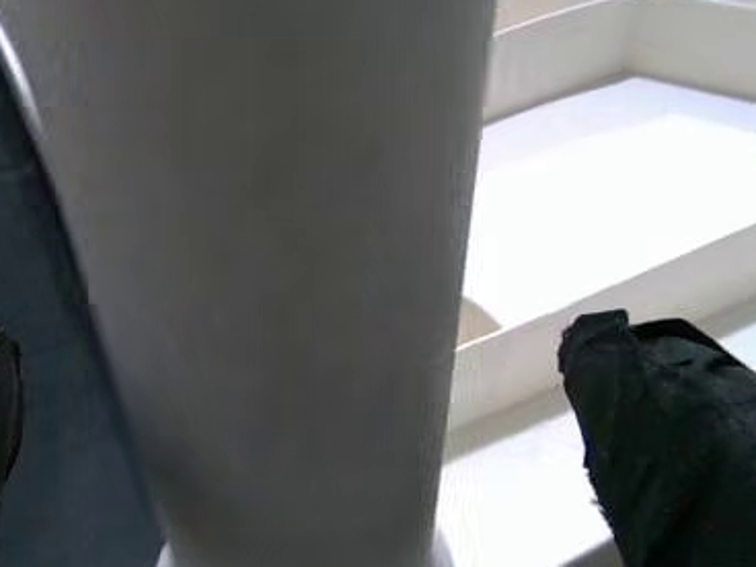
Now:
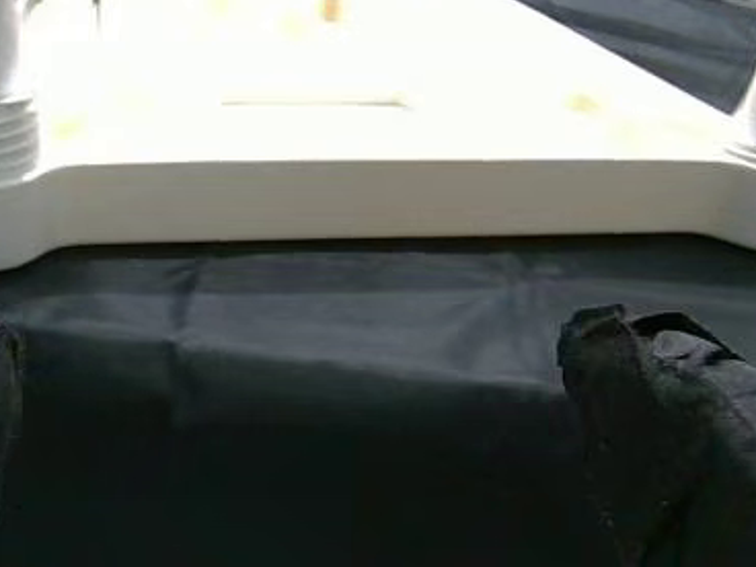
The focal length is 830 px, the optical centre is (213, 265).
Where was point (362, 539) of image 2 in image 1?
out of view
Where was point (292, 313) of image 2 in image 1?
out of view
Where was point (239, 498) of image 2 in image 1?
out of view
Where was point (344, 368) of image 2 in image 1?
out of view
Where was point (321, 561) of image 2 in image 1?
out of view
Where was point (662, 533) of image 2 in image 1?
on the gripper
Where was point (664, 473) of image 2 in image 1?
on the gripper
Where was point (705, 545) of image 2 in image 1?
on the gripper
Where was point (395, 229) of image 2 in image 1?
out of view
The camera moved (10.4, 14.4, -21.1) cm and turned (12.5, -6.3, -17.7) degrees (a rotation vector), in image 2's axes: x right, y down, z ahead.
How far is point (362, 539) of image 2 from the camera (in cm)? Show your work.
Same point in image 1: out of view, so can't triangulate
Estimated depth ≈ 26.3 cm
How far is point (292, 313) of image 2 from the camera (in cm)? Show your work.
Same point in image 1: out of view, so can't triangulate
Estimated depth ≈ 28.6 cm
